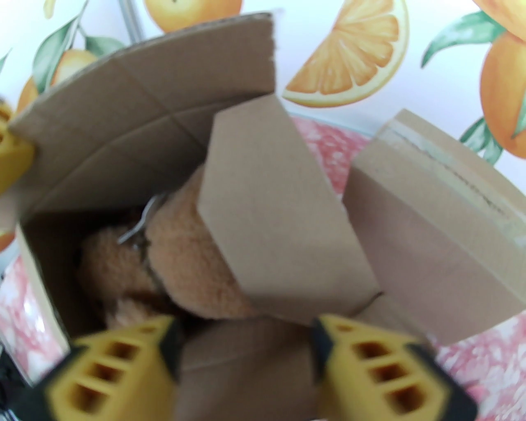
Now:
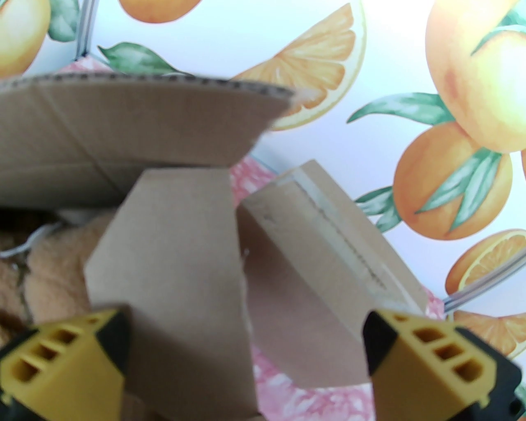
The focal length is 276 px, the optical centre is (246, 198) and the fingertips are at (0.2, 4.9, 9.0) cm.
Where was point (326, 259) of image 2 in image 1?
[442, 196]
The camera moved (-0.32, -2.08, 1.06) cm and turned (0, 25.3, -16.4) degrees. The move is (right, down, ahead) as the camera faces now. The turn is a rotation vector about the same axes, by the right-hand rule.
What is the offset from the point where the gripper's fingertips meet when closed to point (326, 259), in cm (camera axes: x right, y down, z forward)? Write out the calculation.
Same point in image 1: (442, 196)
Lens distortion: too large to triangulate
Depth ≈ 22.5 cm
Right of the camera ≈ 6.9 cm
Down from the camera ≈ 5.3 cm
Offset = (right, down, depth) - fingertips = (6.9, 5.3, 22.5) - (0.2, 4.9, 9.0) = (6.7, 0.4, 13.5) cm
Between the fingers? no
